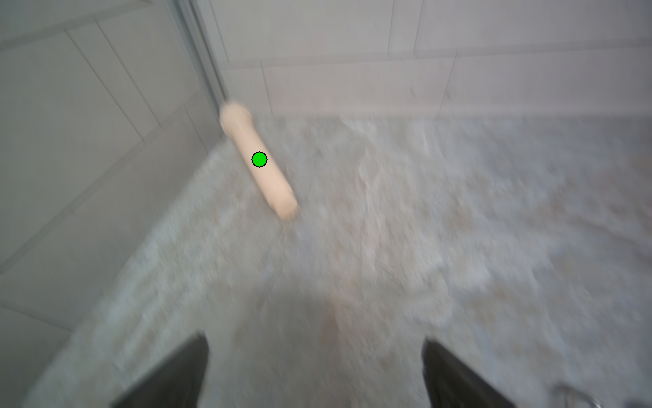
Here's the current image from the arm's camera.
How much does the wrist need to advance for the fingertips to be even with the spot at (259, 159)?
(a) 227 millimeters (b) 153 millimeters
a
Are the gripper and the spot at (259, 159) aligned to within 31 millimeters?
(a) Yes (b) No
b
